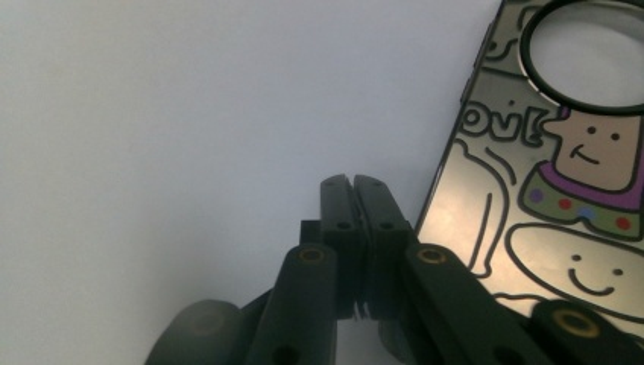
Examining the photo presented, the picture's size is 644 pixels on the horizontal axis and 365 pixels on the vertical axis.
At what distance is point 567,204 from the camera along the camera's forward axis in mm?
108

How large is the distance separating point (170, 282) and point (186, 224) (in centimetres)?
2.4

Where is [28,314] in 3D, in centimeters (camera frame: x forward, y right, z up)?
(14.5, -13.0, -5.8)

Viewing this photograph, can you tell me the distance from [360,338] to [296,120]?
92 millimetres

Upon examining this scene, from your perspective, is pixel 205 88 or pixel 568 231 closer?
pixel 568 231

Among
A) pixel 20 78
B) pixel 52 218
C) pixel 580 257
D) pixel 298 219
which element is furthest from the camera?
pixel 20 78

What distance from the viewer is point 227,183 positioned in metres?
0.146

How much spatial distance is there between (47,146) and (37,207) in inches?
1.32

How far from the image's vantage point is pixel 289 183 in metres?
0.140

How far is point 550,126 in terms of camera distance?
0.117 meters

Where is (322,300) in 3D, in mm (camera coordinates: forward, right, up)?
(55, 0, -20)

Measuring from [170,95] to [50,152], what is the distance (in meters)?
0.072

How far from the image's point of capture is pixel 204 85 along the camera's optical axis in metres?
0.166

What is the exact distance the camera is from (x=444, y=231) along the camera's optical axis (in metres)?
0.114

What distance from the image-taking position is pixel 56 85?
0.187 m

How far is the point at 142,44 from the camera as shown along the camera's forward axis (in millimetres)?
185

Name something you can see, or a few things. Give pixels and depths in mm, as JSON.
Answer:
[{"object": "phone case", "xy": [561, 175], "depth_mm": 111}]

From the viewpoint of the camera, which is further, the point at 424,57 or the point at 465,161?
the point at 424,57
